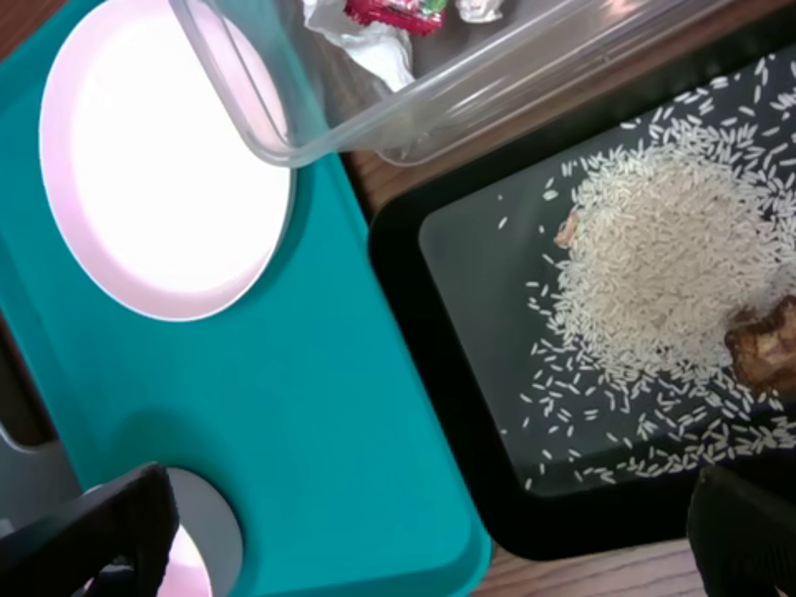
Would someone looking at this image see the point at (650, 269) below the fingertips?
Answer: No
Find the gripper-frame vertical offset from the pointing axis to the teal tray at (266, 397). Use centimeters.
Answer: Down: 13.0 centimeters
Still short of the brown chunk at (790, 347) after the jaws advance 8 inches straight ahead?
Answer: No
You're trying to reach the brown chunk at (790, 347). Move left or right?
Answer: Right
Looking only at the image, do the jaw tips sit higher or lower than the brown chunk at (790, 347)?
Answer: Lower
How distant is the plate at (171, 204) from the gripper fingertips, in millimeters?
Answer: About 302 millimeters
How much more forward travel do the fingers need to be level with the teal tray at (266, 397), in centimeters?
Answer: About 21.3 centimeters
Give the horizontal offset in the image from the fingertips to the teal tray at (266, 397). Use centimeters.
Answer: Left: 10.6 centimeters
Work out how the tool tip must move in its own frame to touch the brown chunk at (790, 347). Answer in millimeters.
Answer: Right: 147 millimeters, then down: 39 millimeters, then forward: 120 millimeters
